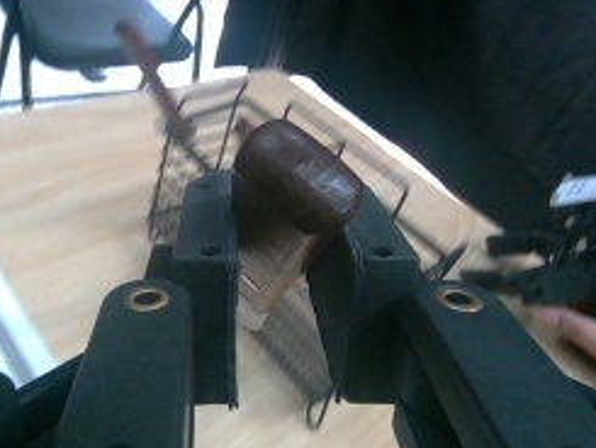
Operator: Guess how far the spot at pixel column 217, row 281 is from the lens.
Robot: 3.0 inches
Operator: Guess how far the spot at pixel column 6, row 359 is from the lens.
Robot: 12.7 inches
Operator: Guess how far the spot at pixel column 524, row 344 is from the lens.
Robot: 2.6 inches
Operator: Guess how far the spot at pixel column 577, row 400 is from the lens.
Robot: 2.3 inches
